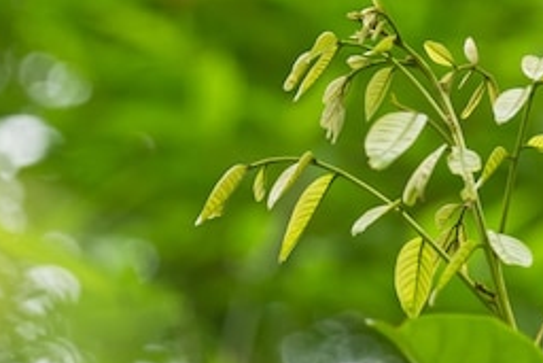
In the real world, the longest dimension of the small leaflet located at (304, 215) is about 3.3 cm.
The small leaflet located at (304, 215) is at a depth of 86.0 cm.
